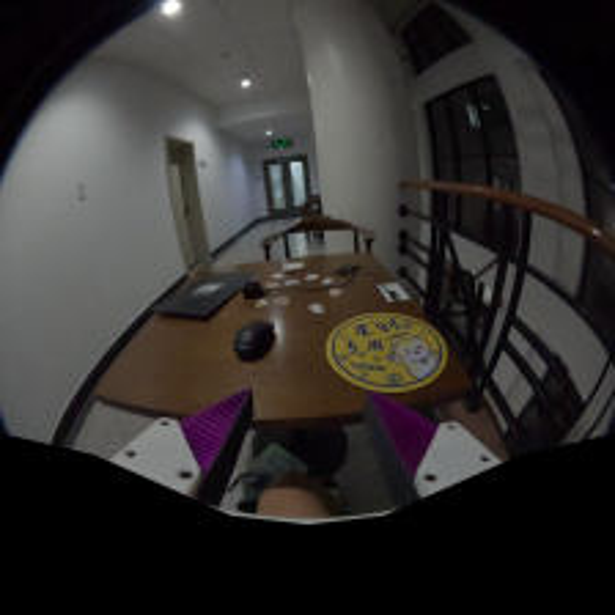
Of the two, the black mouse seen at <256, 339> and the spot at <374, 476>, which one is farther back?
Answer:
That would be the spot at <374, 476>.
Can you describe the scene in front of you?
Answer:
A wooden table stands in a white-walled corridor beside a railing, with various things laid out on its top and a chair at its far side. Farther back there are doors and ceiling lights, and my two gripper fingers are visible in the foreground.
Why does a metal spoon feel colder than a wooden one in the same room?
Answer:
Metal conducts heat away from your hand faster than wood does.
Between the round yellow mat seen at <385, 350> and the spot at <297, 212>, what's the distance?
Answer:
Approximately 7251 mm.
Under 200 mm from the camera, the round yellow mat seen at <385, 350>? Reply YES or NO.
Answer:
NO
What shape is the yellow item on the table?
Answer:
It is round.
the point seen at <303, 380> vs the spot at <481, 182>, which is further away
Answer:
The spot at <481, 182> is the farther one.
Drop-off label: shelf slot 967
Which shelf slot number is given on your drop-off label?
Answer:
Slot 967.
